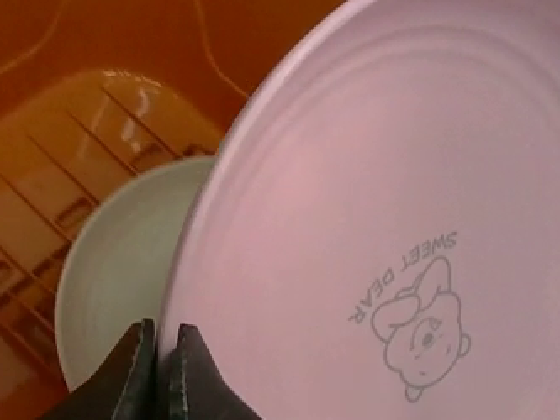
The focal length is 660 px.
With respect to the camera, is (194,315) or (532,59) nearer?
(194,315)

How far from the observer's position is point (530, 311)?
21.9 cm

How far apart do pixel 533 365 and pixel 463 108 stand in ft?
0.295

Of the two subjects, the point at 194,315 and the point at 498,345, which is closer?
the point at 194,315

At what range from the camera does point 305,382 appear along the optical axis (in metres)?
0.171

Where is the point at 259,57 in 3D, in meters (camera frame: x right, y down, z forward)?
(-0.013, -0.092, 0.410)

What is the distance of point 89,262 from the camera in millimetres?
330

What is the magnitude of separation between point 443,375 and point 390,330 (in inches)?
1.09

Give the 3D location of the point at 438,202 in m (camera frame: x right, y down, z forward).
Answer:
(0.044, -0.002, 0.192)

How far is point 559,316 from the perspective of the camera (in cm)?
22.5

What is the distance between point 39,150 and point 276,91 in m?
0.298

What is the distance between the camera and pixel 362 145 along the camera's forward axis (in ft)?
0.568

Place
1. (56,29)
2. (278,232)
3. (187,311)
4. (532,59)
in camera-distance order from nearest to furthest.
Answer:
1. (187,311)
2. (278,232)
3. (532,59)
4. (56,29)

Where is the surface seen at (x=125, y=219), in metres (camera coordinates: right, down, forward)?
(-0.083, 0.005, 0.348)

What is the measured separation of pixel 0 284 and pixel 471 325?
254mm

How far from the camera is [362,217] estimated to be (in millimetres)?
177

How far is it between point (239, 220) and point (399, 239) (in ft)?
0.179

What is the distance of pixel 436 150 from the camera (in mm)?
188

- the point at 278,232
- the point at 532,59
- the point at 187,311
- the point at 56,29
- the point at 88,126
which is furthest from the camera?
the point at 88,126

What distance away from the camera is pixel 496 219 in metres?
0.206

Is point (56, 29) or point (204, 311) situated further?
point (56, 29)

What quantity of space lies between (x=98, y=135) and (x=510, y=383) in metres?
0.292

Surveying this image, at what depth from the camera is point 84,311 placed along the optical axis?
319 mm
